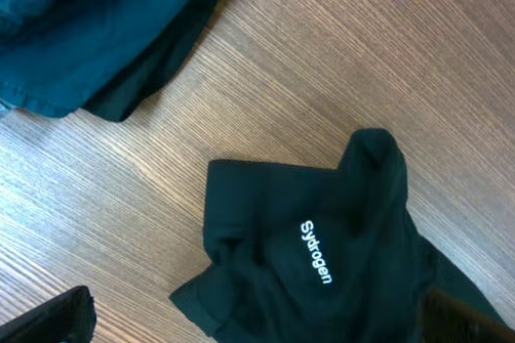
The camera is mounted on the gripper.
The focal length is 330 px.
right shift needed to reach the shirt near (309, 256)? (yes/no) yes
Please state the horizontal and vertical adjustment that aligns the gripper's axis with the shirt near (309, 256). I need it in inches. 1.8 inches to the right, 4.4 inches down
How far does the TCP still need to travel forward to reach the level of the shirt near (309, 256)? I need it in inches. 6.4 inches
